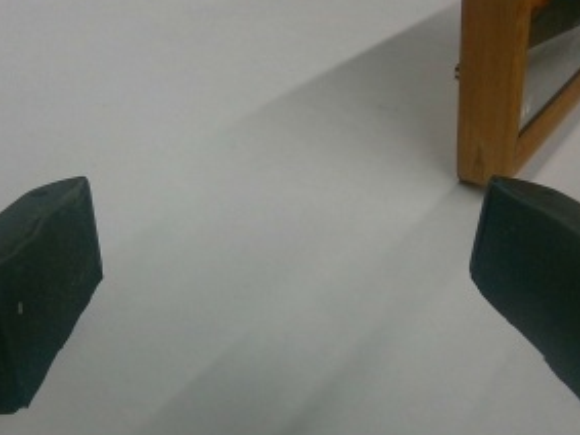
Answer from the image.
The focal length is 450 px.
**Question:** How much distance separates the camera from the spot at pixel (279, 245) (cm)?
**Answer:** Roughly 16.8 cm

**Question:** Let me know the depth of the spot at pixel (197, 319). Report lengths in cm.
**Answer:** Roughly 14.2 cm

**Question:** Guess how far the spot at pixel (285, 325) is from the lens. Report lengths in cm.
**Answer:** Roughly 14.7 cm

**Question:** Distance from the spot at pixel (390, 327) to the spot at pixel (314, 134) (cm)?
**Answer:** Roughly 10.1 cm

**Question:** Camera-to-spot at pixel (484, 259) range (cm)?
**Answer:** Roughly 9.0 cm

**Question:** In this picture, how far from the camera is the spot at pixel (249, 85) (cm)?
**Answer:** Roughly 23.3 cm

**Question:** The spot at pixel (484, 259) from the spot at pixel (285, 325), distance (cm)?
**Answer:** Roughly 7.4 cm

